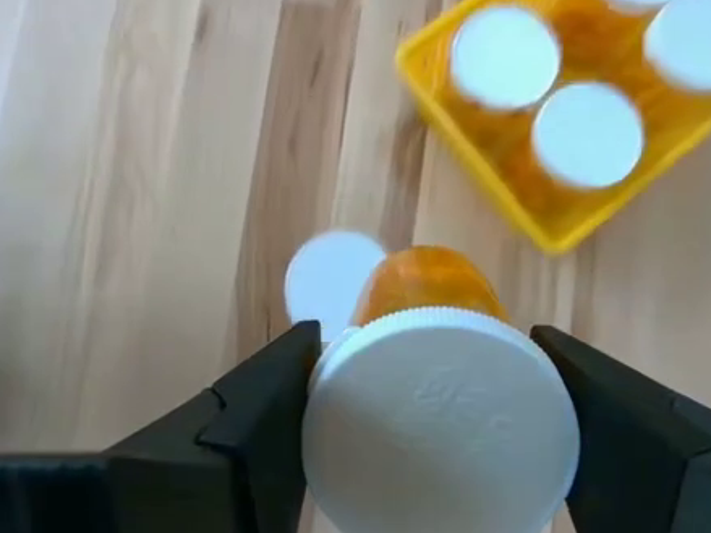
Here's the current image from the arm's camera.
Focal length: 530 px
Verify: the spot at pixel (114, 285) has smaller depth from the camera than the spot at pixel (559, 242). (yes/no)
No
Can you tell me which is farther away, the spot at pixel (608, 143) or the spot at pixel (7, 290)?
The spot at pixel (7, 290), it's more distant.
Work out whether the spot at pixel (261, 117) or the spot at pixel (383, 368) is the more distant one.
The spot at pixel (261, 117) lies farther out.
